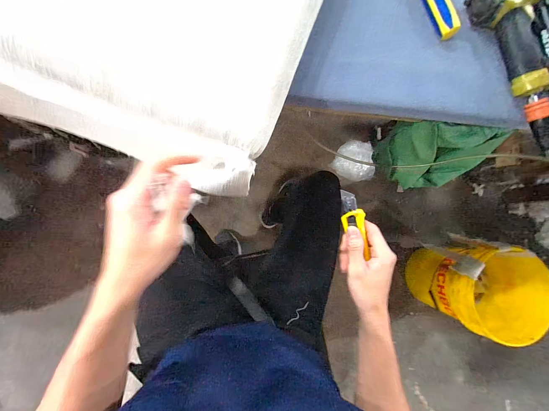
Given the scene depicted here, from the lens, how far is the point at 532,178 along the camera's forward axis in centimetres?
123.0

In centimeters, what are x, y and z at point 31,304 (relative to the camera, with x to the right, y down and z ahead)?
(-95.9, 39.2, 96.0)

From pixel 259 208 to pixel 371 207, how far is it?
0.680 metres

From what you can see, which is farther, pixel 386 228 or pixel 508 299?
pixel 386 228

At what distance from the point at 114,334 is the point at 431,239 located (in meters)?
1.219

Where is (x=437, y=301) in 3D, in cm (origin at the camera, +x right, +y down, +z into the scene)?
(64.2, 37.8, 95.8)

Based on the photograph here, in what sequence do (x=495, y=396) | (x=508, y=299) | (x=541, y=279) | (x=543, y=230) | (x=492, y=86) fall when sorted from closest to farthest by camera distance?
(x=492, y=86) < (x=541, y=279) < (x=508, y=299) < (x=495, y=396) < (x=543, y=230)

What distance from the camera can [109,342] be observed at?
0.841ft

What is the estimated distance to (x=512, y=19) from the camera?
36.1cm

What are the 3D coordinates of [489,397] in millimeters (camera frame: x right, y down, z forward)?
(1021, 914, 1153)

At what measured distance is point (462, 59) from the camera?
14.66 inches

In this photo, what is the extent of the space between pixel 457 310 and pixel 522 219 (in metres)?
0.857

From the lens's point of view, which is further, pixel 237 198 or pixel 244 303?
pixel 237 198

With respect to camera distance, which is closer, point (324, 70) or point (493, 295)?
point (324, 70)

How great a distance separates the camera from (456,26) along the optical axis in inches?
13.59

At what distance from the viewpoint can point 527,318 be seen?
85.7 cm

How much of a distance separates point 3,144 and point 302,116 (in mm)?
1159

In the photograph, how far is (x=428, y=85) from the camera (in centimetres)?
36.6

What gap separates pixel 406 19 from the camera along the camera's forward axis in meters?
0.360

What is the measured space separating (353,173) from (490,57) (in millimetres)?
680

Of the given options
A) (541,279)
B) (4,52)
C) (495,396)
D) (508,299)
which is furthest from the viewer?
(495,396)

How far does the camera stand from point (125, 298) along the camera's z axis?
0.794ft

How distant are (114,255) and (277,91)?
245 mm
